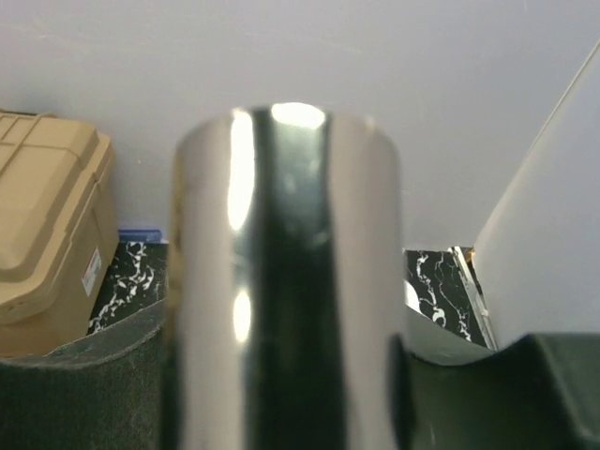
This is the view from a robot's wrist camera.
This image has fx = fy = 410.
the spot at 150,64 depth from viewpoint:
0.463 m
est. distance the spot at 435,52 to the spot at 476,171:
0.201 m
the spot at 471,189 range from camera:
0.617 m
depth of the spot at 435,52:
0.466 m
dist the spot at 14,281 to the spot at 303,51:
0.365 m
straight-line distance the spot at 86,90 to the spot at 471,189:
0.541 m
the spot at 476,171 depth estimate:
0.591 m
